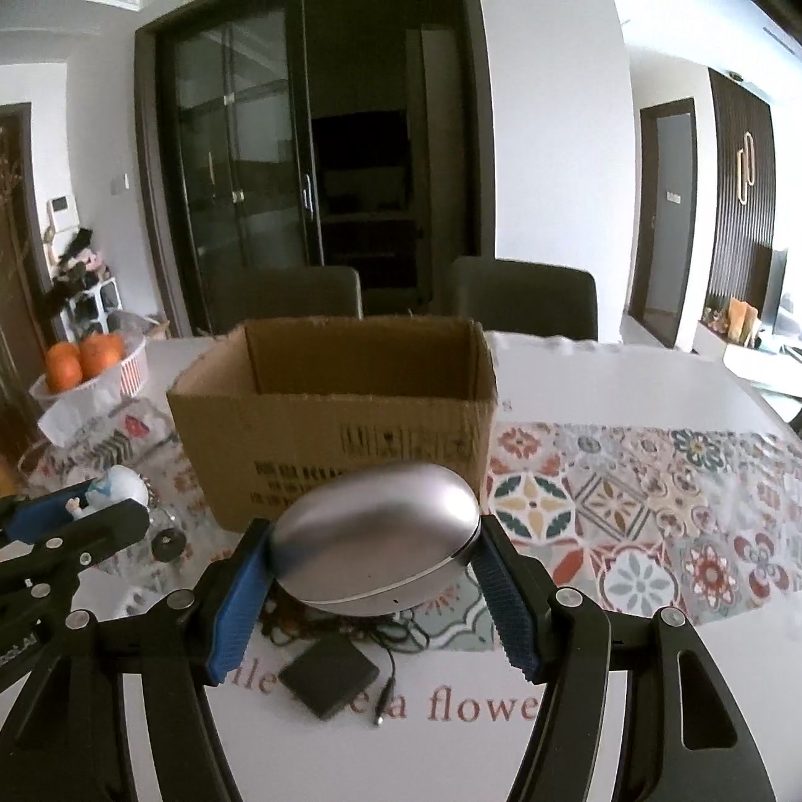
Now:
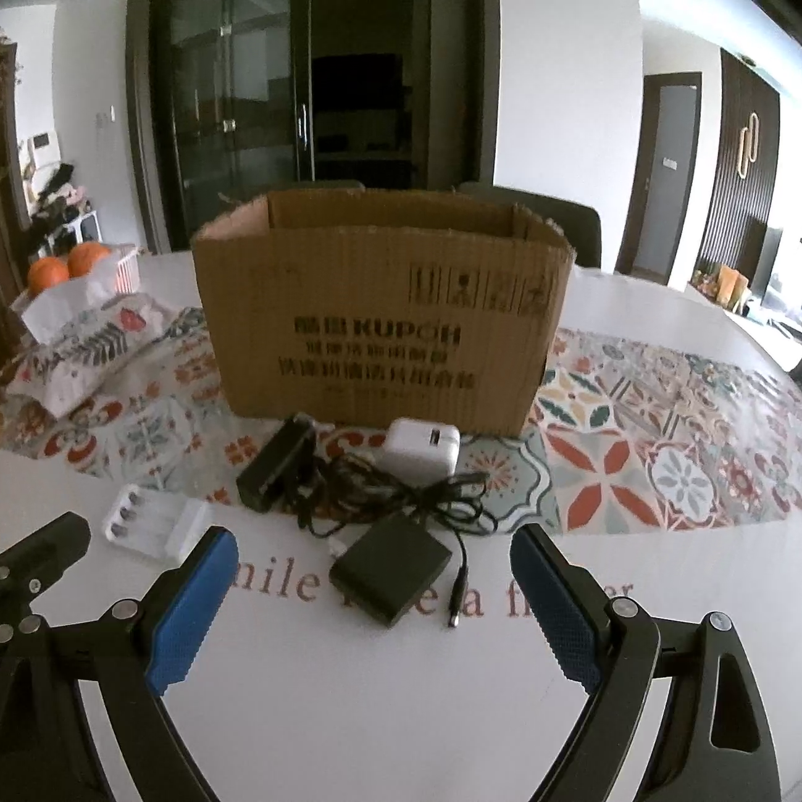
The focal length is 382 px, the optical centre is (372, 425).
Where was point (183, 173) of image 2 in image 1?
[197, 241]
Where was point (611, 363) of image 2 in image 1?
[584, 459]
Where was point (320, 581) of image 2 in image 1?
[276, 679]
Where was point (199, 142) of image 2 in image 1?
[214, 205]
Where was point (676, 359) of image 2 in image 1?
[661, 440]
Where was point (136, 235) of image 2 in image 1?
[154, 303]
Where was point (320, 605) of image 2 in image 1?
[275, 698]
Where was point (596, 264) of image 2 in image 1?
[591, 332]
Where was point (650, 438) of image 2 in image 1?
[611, 542]
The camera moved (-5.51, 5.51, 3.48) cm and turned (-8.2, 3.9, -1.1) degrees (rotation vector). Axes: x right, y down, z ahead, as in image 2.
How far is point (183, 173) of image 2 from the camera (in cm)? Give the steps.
Match in image 1: (197, 241)
Lens distortion: too large to triangulate
Depth: about 131.6 cm
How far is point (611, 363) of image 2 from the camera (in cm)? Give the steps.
Match in image 1: (584, 459)
Lens distortion: too large to triangulate
Depth: about 36.0 cm
